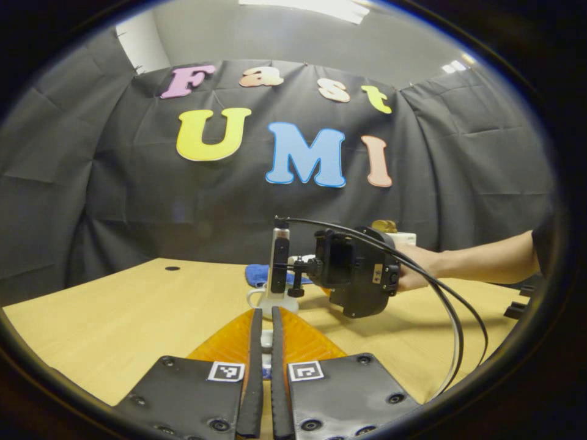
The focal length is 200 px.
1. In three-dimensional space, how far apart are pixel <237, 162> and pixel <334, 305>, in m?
The distance is about 0.699 m.
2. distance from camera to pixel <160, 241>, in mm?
I'd say 723 mm.
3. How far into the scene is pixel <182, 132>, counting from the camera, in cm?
Somewhere near 70.8 cm.
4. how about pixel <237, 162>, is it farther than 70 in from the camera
No
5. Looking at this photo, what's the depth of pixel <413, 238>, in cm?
Roughly 65.8 cm from the viewpoint.
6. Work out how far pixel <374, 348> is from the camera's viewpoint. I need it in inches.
The depth is 8.9 in.
